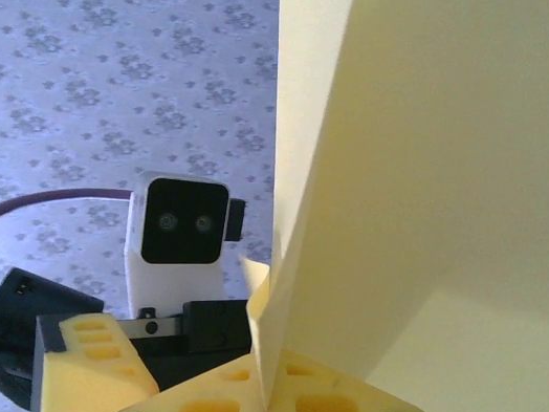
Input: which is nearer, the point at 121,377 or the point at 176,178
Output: The point at 121,377.
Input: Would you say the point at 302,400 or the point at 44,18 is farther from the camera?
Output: The point at 44,18.
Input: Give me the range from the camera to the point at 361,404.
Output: 0.067 metres.
